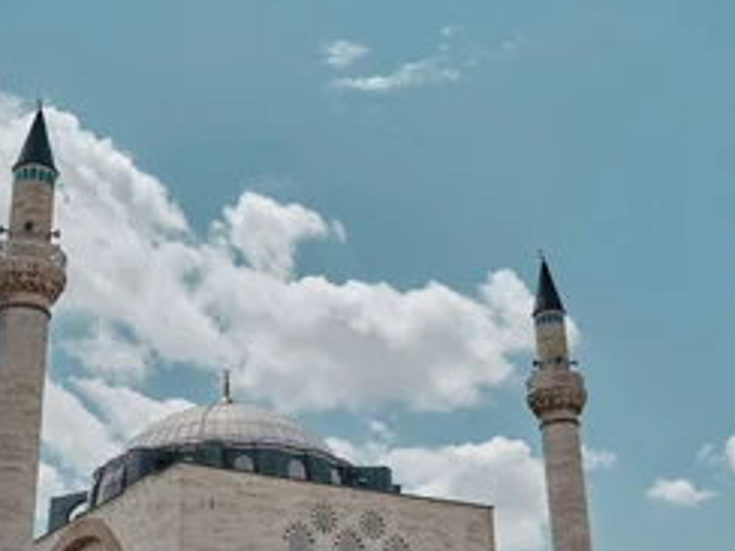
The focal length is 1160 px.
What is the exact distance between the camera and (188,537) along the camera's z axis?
30.5m

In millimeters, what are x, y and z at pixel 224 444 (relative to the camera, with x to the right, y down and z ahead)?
(-4498, 5372, 36413)

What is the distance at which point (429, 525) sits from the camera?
116 feet

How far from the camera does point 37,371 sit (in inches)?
1101

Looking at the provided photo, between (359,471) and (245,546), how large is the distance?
305 inches

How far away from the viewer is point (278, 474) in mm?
34920

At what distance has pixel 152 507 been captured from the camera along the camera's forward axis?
3224 centimetres

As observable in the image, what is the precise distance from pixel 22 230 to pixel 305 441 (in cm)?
1258

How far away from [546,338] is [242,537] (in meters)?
12.0

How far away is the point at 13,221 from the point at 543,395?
53.6 ft

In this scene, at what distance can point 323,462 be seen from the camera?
37164 millimetres

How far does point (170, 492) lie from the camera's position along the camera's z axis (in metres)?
31.5

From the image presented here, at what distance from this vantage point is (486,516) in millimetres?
36817

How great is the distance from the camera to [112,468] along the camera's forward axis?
123 ft

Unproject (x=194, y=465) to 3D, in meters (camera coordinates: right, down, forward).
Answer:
(-4.72, 5.23, 31.55)

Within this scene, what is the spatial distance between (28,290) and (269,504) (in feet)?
29.7

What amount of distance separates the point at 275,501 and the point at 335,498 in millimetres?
2051

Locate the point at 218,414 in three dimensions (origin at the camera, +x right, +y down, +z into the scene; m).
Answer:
(-4.91, 4.65, 38.29)
